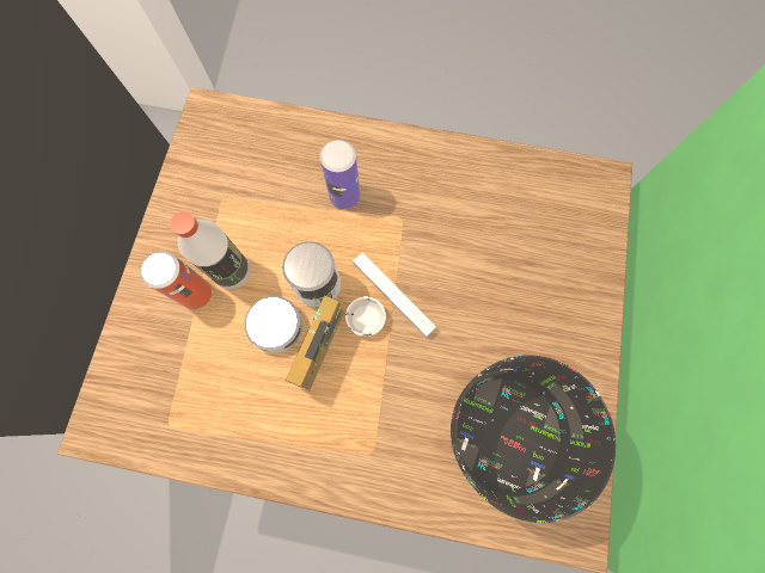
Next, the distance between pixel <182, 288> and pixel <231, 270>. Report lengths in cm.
7.3 cm
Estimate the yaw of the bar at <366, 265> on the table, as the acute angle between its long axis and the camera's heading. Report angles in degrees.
43°
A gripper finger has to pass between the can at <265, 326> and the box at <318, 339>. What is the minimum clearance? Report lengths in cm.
2.5 cm
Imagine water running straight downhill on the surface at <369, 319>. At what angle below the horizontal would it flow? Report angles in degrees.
0°
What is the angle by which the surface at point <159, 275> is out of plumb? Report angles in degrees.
90°
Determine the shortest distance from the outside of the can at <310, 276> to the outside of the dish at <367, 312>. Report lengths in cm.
2.7 cm
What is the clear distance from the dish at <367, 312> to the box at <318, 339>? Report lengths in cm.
0.6 cm
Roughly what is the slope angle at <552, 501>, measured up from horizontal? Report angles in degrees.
84°
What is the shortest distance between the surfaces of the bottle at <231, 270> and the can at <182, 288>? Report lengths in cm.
0.9 cm
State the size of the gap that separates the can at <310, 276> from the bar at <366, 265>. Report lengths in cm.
3.1 cm
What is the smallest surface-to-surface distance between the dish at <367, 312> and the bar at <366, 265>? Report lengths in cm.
1.7 cm
